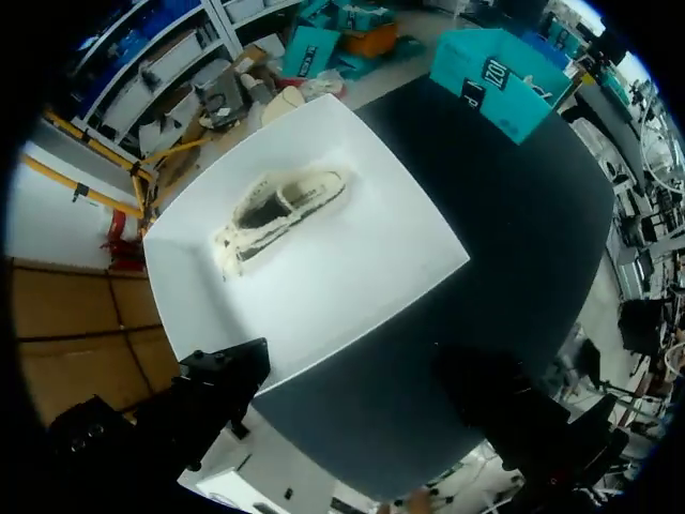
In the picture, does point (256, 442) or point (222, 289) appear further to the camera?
point (256, 442)

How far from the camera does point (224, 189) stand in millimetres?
309

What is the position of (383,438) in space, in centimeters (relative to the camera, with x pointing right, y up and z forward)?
(6.2, -31.5, 31.6)

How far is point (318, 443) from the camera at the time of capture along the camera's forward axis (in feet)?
1.058

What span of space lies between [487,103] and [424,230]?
39.2cm

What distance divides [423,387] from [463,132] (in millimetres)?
507

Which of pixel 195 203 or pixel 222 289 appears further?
pixel 222 289

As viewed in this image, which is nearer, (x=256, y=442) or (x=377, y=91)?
(x=256, y=442)

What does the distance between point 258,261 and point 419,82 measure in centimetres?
55.6

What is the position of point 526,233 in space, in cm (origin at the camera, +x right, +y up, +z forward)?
(34.7, 5.9, 34.2)

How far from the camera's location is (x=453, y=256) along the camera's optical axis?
0.231 m

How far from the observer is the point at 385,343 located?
1.121 feet

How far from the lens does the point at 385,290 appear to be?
1.144 ft

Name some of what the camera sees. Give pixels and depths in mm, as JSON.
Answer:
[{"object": "shoe", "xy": [280, 209], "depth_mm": 345}, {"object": "white box", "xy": [353, 269], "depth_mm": 357}]

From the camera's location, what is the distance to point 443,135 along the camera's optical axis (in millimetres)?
383

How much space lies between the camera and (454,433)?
304 mm

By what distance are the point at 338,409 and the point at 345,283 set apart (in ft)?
0.726

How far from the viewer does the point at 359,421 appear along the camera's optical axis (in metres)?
0.325
